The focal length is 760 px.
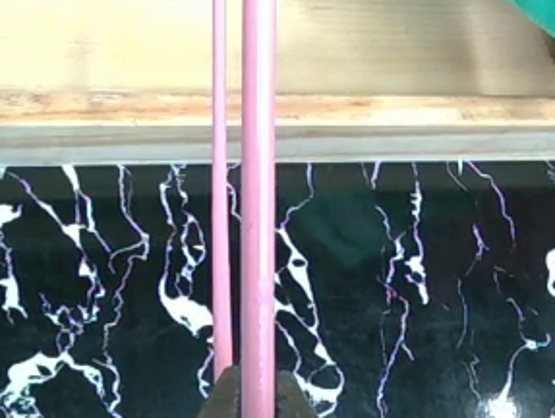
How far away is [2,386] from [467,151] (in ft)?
0.893

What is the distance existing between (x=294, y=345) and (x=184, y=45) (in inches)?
6.70

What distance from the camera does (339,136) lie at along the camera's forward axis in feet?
1.268

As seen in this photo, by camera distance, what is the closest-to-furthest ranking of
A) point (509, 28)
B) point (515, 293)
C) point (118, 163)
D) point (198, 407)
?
1. point (198, 407)
2. point (118, 163)
3. point (515, 293)
4. point (509, 28)

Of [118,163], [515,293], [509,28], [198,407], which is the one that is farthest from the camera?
[509,28]

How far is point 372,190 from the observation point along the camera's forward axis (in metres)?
0.421

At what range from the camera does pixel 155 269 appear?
1.246 ft

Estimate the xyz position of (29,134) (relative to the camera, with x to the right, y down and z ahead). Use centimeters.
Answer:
(-11.2, -3.3, 34.6)

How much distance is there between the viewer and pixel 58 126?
0.342m

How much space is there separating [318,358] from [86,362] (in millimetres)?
117

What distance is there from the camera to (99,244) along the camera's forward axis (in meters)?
0.377

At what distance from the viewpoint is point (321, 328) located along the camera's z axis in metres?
0.390

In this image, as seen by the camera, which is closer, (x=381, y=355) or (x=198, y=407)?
(x=198, y=407)

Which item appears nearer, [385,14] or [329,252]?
[329,252]

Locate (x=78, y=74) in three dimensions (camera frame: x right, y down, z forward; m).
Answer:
(-0.102, -0.068, 0.395)

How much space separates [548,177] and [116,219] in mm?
252

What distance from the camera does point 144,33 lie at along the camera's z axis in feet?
1.348

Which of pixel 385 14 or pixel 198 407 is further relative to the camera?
pixel 385 14

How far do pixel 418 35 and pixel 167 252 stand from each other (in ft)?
0.644

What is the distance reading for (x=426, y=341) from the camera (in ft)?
1.317

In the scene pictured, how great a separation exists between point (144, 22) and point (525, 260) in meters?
0.248

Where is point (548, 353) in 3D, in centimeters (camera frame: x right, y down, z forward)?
(15.2, 8.1, 41.6)

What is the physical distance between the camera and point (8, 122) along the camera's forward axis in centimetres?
33.6
